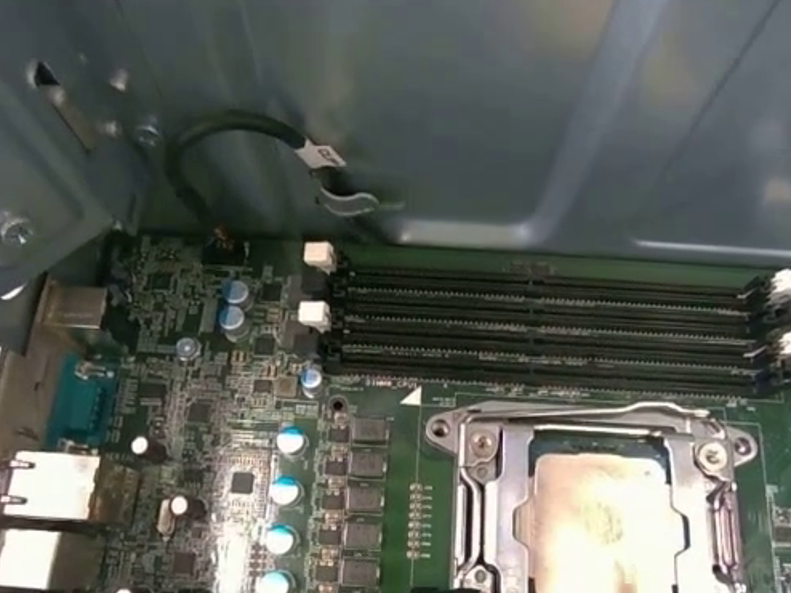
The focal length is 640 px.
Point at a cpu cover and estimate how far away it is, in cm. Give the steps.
Pixel: (500, 500)
Edges: (456, 536), (739, 539)
Span in pixels = sqrt((739 - 456)^2 + (539 - 536)^2) = 283 px
Actual span: about 8.2 cm
Depth = focal length * actual span / span in pixels = 640 * 8.2 / 283 = 18.5 cm
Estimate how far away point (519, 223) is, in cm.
20.8
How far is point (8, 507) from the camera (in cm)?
15.9
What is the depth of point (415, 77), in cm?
15.0
